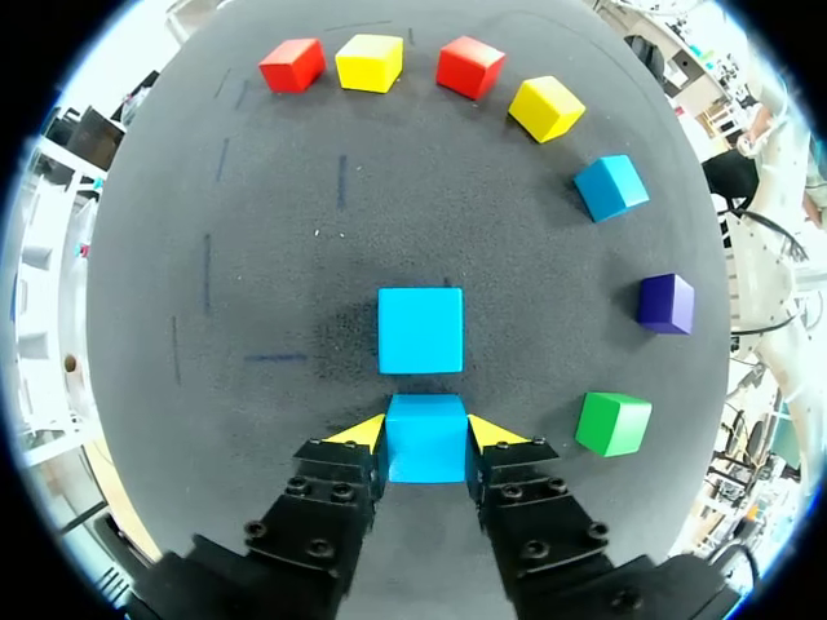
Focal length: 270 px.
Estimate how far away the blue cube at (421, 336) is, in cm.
9.6
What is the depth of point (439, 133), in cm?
12.7
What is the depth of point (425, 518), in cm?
12.3
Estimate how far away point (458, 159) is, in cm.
12.8
